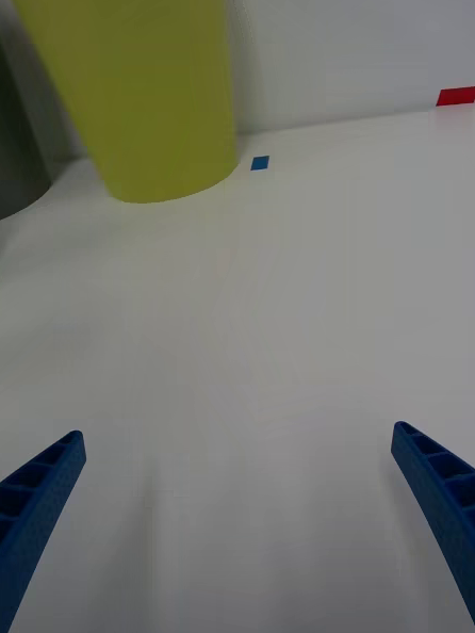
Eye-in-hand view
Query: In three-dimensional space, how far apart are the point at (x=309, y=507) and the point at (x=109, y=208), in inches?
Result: ~14.7 in
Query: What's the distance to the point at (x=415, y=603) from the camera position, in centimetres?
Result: ~14.9 cm
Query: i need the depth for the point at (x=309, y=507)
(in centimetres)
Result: ~18.0 cm
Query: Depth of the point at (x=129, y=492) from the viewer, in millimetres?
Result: ~199 mm
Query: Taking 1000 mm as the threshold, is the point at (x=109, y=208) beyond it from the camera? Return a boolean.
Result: false
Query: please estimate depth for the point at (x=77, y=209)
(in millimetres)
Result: ~462 mm
